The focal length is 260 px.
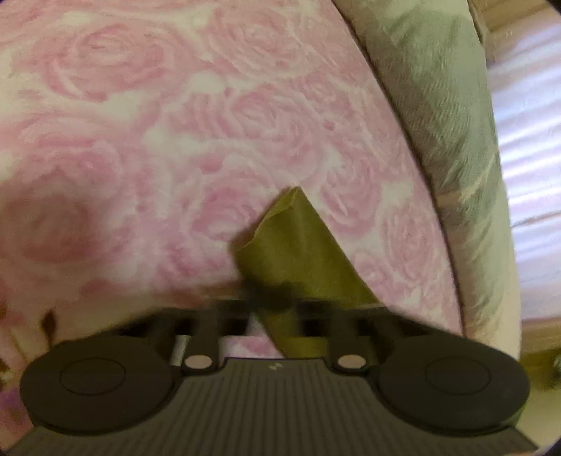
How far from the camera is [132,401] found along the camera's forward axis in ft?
0.14

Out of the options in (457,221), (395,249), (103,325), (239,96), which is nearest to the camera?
(103,325)

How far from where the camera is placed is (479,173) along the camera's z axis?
0.31 meters

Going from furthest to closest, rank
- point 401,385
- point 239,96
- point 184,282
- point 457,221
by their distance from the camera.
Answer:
1. point 457,221
2. point 239,96
3. point 184,282
4. point 401,385

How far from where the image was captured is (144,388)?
0.05 metres

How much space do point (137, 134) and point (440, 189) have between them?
0.37m

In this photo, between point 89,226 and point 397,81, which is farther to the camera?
point 397,81

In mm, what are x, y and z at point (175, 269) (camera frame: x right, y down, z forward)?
(-54, 25, 137)

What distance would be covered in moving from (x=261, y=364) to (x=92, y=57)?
20.3 cm

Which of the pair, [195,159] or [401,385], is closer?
[401,385]

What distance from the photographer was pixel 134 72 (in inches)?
5.50

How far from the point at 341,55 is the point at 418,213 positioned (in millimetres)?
254

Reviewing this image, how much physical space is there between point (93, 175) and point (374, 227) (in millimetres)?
251

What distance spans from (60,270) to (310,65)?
0.30 m

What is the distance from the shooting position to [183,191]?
0.15m

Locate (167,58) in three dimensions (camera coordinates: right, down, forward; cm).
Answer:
(-7.9, -12.3, 15.7)

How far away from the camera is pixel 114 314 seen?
11.0 centimetres

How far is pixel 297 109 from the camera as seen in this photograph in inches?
8.94

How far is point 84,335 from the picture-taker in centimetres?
9.7

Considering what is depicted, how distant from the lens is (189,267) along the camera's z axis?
14.2 centimetres

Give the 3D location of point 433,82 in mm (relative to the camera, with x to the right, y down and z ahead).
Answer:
(224, -198, 280)

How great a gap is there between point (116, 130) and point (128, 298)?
9.6 centimetres

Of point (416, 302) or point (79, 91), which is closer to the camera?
point (79, 91)
